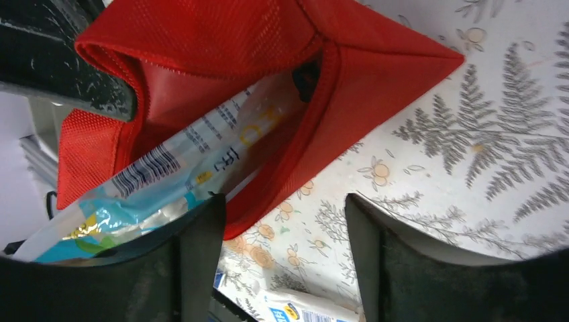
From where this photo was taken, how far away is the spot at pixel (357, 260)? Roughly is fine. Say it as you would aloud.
twelve centimetres

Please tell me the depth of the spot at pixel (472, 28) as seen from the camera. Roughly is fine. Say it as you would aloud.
fourteen centimetres

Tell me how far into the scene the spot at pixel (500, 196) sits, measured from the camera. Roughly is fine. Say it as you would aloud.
sixteen centimetres

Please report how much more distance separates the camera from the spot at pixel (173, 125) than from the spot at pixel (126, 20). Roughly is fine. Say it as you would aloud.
five centimetres

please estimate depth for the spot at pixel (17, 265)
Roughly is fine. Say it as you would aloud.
four centimetres

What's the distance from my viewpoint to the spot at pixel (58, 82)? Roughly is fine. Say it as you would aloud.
eleven centimetres

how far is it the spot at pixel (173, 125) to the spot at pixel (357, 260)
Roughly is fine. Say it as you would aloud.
ten centimetres

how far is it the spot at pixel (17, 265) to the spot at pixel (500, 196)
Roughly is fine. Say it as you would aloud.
twenty centimetres

